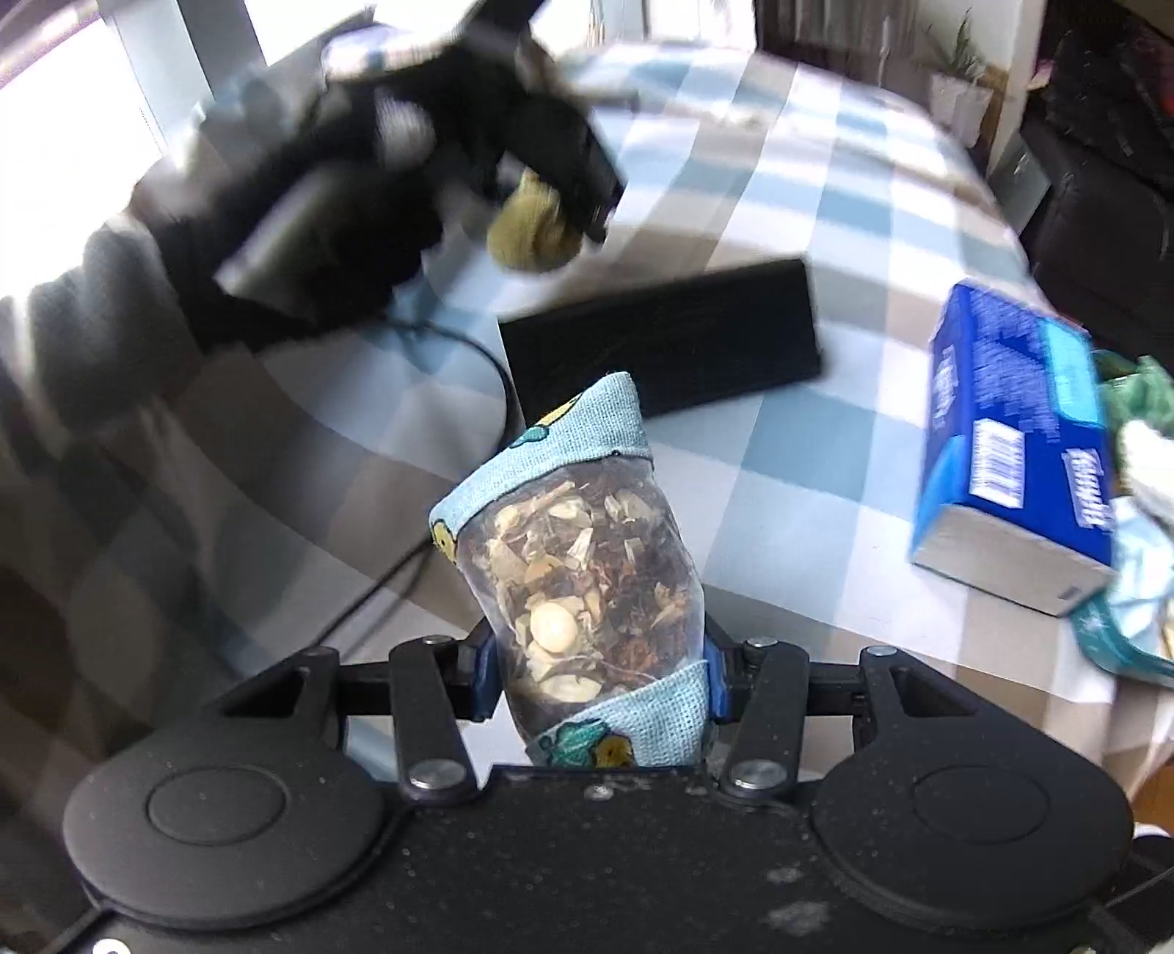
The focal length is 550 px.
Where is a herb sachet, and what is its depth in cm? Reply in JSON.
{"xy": [580, 580], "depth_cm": 10.5}
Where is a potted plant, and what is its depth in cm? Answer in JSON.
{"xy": [954, 81], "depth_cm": 65.8}
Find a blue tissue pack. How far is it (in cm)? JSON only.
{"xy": [1021, 448], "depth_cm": 17.4}
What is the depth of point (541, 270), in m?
0.29
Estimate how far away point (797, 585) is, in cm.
21.9
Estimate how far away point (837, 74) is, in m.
0.67
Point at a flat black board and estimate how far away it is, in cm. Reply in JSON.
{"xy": [661, 346], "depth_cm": 24.8}
